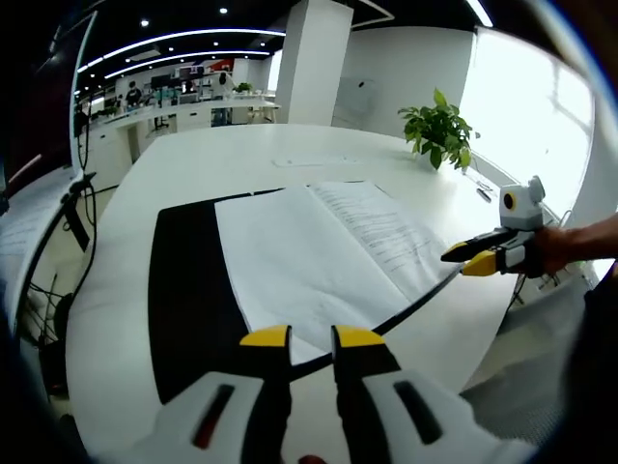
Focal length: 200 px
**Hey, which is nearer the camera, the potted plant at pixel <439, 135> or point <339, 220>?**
point <339, 220>

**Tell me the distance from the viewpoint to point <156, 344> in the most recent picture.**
~0.14 m

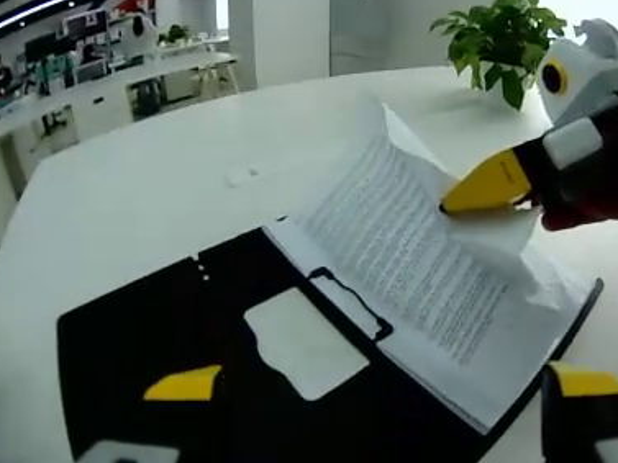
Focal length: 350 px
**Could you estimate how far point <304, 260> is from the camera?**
~0.33 m

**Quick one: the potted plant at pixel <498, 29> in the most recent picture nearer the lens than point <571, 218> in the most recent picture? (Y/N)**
N

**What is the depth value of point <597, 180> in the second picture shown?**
~0.15 m

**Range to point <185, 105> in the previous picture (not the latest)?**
~2.06 m

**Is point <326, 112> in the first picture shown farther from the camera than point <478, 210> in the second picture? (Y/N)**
Y

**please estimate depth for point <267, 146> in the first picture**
~0.63 m

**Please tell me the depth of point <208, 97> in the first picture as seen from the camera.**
~3.17 m

